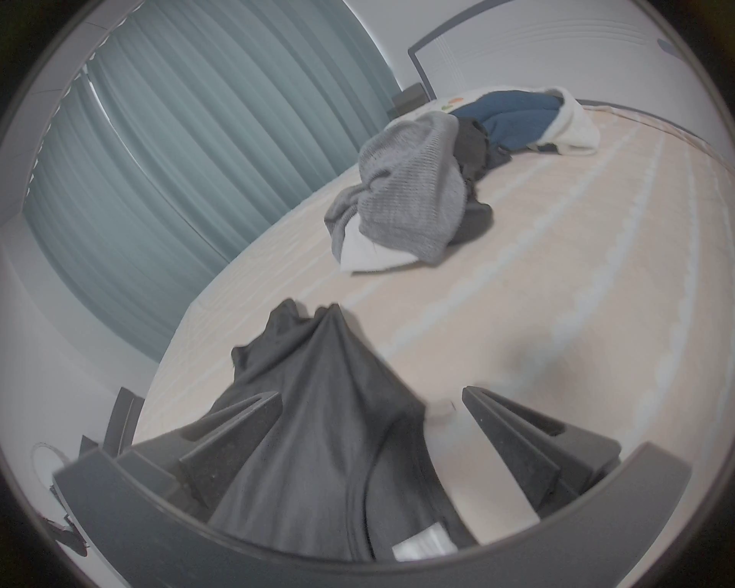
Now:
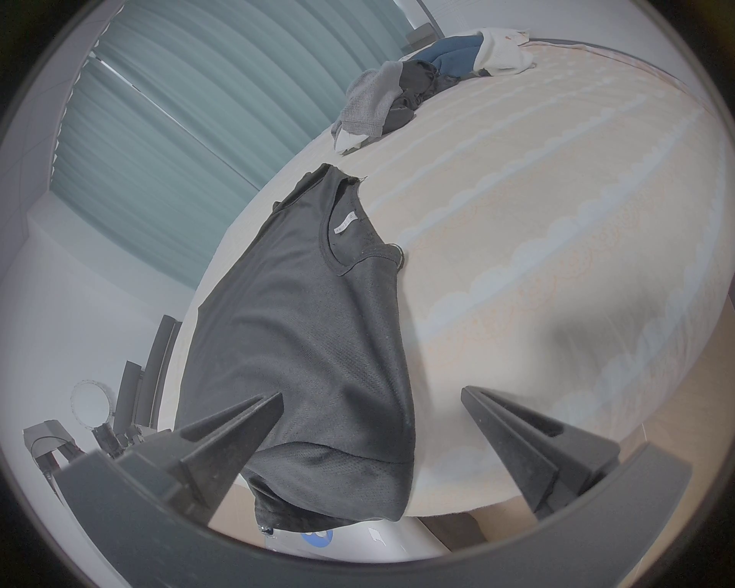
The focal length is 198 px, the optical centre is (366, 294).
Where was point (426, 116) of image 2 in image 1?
[525, 228]
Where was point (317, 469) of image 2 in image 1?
out of view
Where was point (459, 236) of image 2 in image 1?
out of view
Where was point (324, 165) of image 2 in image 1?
[327, 315]
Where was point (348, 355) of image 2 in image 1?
out of view
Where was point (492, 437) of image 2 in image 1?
on the gripper
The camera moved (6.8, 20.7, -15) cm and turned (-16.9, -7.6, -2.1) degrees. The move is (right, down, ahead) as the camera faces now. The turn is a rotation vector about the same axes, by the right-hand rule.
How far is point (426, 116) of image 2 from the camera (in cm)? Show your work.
In image 1: (525, 228)
Lens distortion: too large to triangulate
Depth ≈ 25.8 cm
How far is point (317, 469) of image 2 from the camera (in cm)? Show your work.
In image 1: out of view, so can't triangulate
Depth ≈ 9.3 cm
